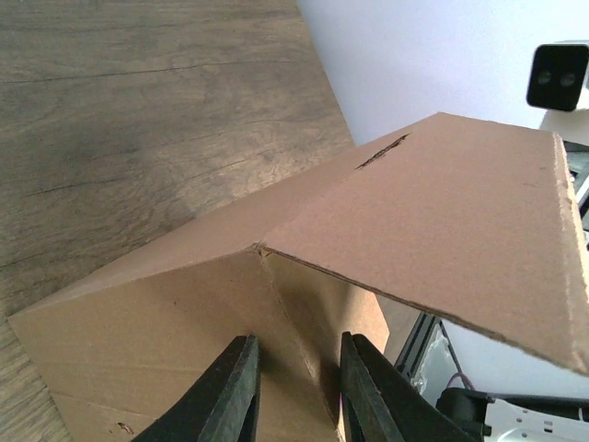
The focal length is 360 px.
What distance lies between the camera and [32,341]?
0.764 ft

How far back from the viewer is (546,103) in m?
0.257

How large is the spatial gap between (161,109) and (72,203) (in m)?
0.141

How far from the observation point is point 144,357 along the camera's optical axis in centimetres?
14.3

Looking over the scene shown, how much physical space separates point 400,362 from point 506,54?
0.538 metres

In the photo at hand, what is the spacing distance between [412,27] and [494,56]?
143mm

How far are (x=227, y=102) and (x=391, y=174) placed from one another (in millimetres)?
374

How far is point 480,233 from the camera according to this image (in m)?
0.089

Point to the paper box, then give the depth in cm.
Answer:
(442, 212), 10.0 cm

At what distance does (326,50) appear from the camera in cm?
70.0

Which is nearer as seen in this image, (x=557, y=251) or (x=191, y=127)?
(x=557, y=251)

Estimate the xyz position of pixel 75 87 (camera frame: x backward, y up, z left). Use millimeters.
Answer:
(-316, 122, 198)

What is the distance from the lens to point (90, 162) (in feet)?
1.024

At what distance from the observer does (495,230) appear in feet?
0.296

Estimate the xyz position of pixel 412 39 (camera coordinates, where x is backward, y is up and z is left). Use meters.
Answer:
(-0.616, 0.319, -0.197)

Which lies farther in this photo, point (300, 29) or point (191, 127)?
point (300, 29)

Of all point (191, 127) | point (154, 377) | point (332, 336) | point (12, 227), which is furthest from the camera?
point (191, 127)

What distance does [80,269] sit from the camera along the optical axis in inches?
11.31
